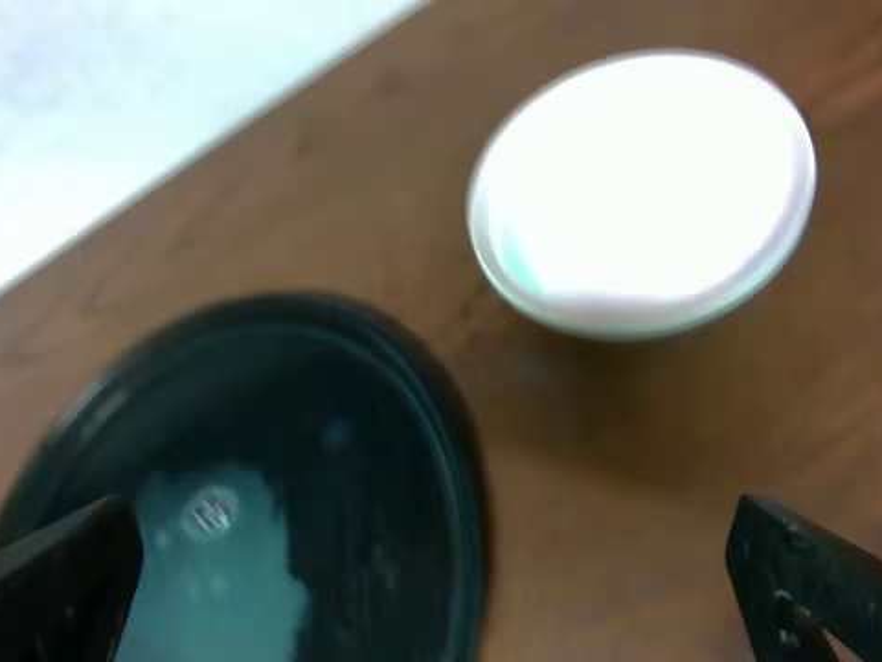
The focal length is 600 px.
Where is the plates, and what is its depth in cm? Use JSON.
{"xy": [642, 194], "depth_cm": 35.0}
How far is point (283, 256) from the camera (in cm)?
45.3
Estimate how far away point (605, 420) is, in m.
0.30
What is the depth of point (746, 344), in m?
0.29
